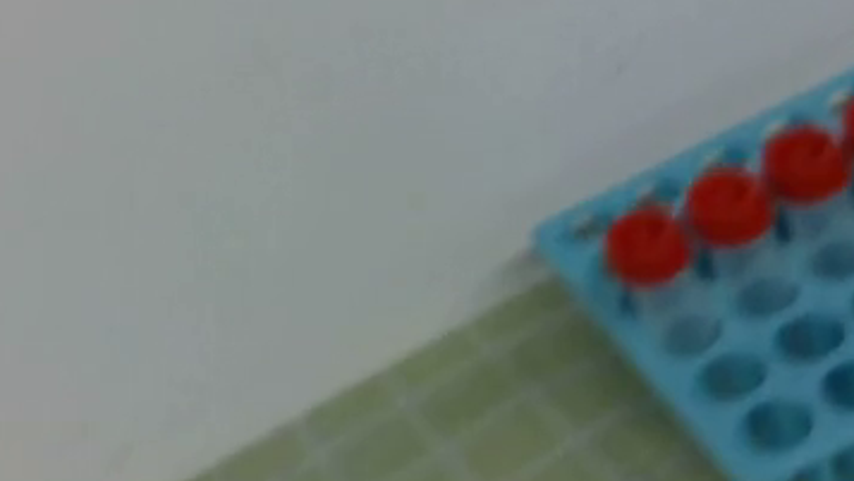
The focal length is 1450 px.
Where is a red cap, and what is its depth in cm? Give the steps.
Position in the image: (644, 240)
Edges: (606, 246), (687, 246)
Apparent size = 687 − 606 = 81 px
Actual size ≈ 3.3 cm
Distance = focal length × actual size / apparent size = 1450 × 3.3 / 81 = 59.1 cm
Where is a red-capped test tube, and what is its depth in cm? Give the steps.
Position in the image: (804, 156)
Edges: (789, 130), (833, 228)
Apparent size = √((833 − 789)² + (228 − 130)²) = 107 px
Actual size ≈ 4.7 cm
Distance = focal length × actual size / apparent size = 1450 × 4.7 / 107 = 63.7 cm
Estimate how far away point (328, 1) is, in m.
0.64
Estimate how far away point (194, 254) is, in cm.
68.1
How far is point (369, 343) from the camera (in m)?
0.74
